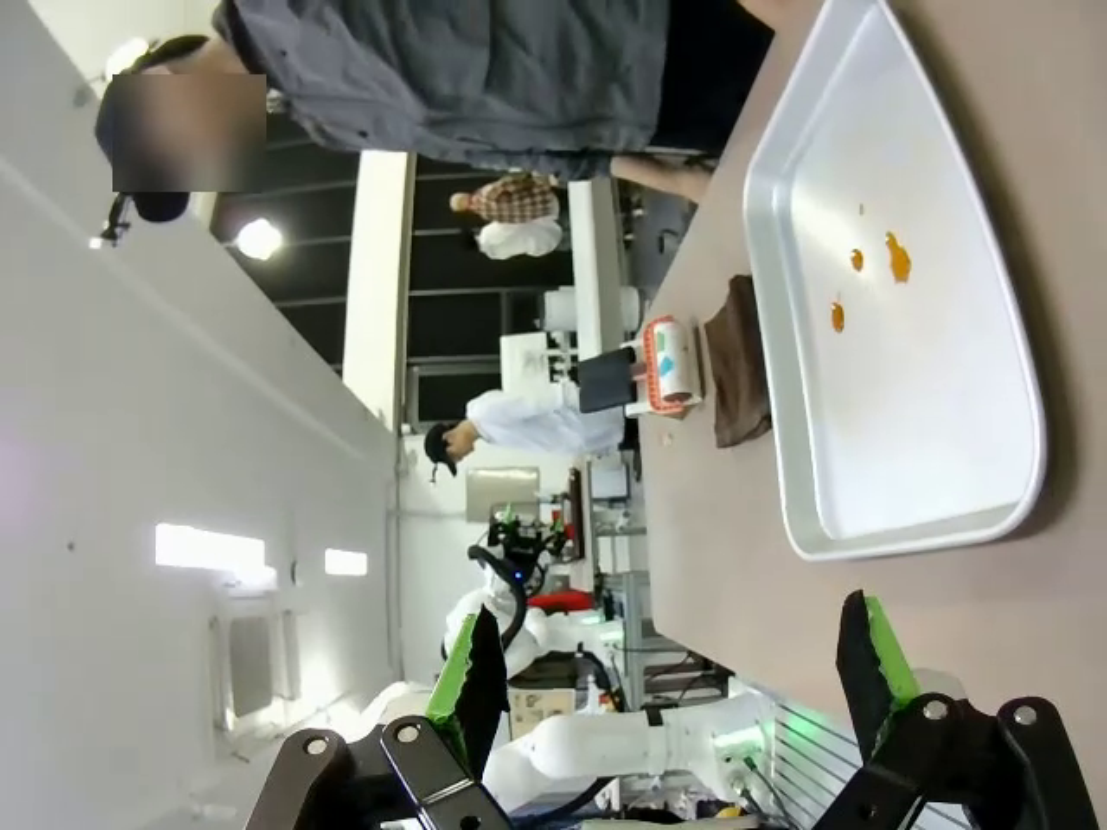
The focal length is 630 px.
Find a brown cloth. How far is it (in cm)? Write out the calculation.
Location: (732, 332)
Edges: (728, 283), (744, 440)
Apparent size = √((744 − 728)² + (440 − 283)²) = 158 px
Real size ≈ 16.8 cm
Depth = focal length × real size ÷ apparent size = 630 × 16.8 ÷ 158 = 67.0 cm
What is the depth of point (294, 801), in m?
0.081
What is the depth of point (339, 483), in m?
4.551
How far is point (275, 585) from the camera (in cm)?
322.7
